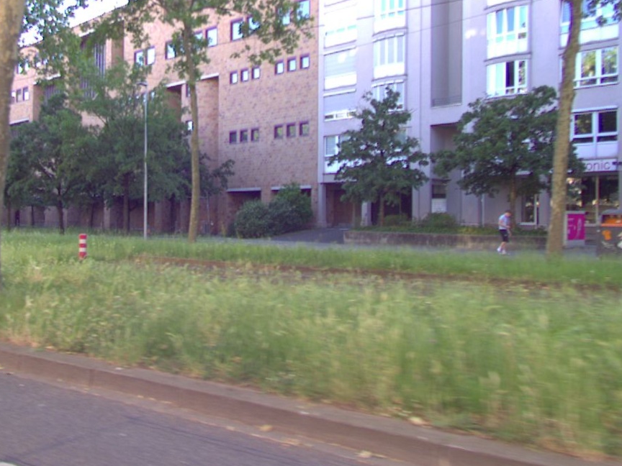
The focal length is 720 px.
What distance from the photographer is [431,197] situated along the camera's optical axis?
4263 cm

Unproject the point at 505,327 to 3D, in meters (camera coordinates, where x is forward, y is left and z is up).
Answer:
(7.02, -1.72, -0.83)

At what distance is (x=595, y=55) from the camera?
3797 cm

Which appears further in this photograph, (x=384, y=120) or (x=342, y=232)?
(x=342, y=232)

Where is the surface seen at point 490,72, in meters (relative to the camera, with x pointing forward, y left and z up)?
(40.26, -9.28, 8.35)

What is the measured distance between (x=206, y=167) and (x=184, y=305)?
4944 centimetres

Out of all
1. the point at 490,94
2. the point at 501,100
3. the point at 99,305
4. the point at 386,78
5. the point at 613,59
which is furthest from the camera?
the point at 386,78

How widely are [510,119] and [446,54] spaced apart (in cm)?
1249

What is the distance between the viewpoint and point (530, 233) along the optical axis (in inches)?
1361

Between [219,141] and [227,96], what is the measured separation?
336cm

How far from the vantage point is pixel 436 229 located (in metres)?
35.8

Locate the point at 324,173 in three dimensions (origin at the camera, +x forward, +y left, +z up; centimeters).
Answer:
(4781, -72, 381)

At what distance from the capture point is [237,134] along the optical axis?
5312 centimetres

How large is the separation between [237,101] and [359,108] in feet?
37.8

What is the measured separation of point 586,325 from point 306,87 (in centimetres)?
4294

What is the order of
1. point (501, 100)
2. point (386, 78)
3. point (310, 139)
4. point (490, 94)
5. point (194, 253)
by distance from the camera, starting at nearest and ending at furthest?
point (194, 253) → point (501, 100) → point (490, 94) → point (386, 78) → point (310, 139)

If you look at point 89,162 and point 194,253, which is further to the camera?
point 89,162

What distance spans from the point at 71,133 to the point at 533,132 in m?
24.2

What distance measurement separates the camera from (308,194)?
53.5 m

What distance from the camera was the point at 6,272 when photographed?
32.5ft

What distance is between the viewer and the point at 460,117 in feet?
135

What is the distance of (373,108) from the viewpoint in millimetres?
37485
